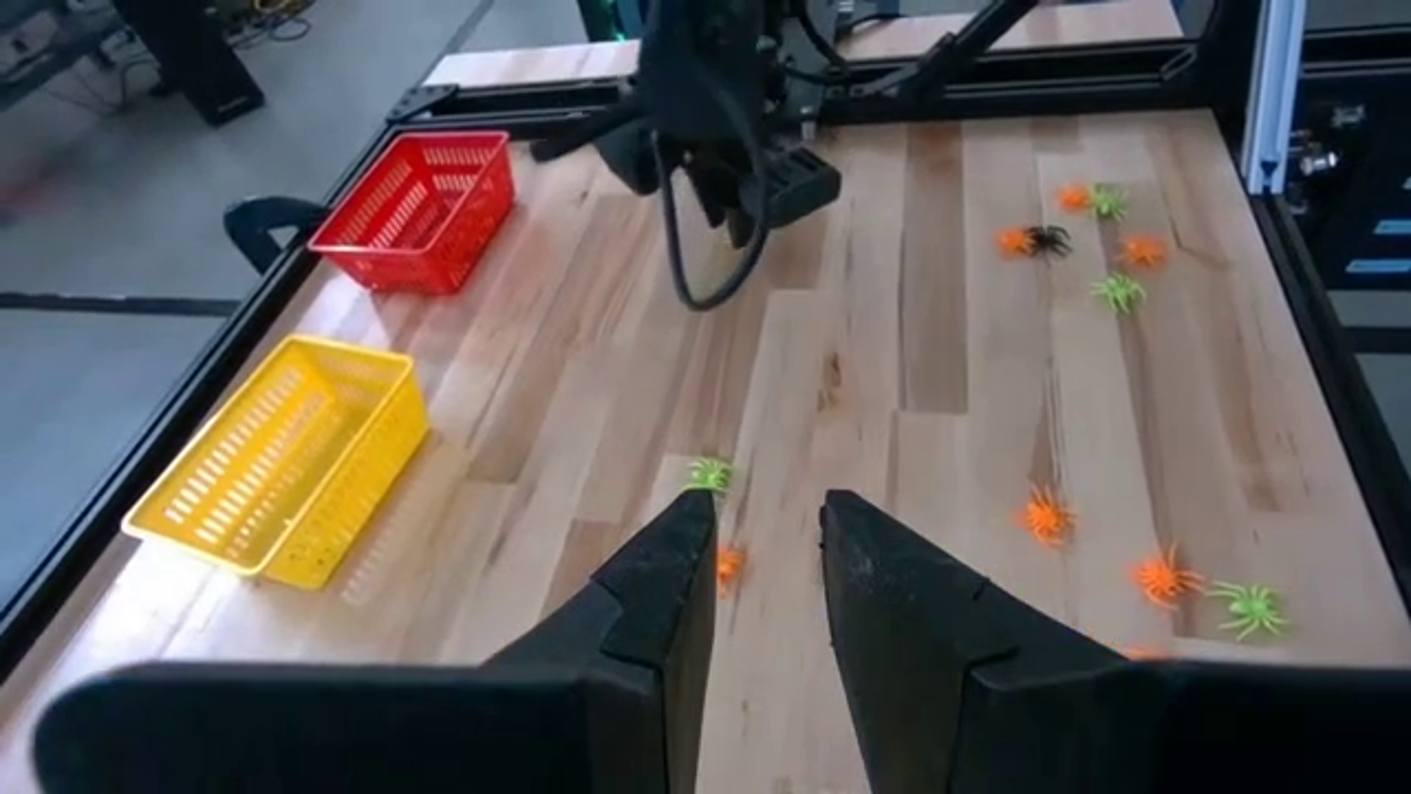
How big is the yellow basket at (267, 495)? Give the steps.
Real size ~ 15.5 cm
Edge pixels: (218, 561), (361, 350)
Size in pixels = sqrt((361 - 218)**2 + (561 - 350)**2) = 255 px
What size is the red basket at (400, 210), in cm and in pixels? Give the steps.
Real size ~ 16.1 cm
Edge pixels: (369, 287), (478, 132)
Size in pixels = sqrt((478 - 369)**2 + (287 - 132)**2) = 189 px
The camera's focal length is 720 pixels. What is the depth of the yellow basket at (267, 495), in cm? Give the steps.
Distance = focal length * real size / size in pixels = 720 * 15.5 / 255 = 43.8 cm
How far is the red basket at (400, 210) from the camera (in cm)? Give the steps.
Distance = focal length * real size / size in pixels = 720 * 16.1 / 189 = 61.3 cm
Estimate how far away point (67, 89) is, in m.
3.41
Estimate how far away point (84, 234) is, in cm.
253.9
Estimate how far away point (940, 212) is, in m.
0.53
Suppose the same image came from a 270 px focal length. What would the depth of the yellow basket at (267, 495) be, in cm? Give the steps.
Distance = focal length * real size / size in pixels = 270 * 15.5 / 255 = 16.4 cm
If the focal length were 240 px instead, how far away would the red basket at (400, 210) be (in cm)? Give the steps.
Distance = focal length * real size / size in pixels = 240 * 16.1 / 189 = 20.4 cm
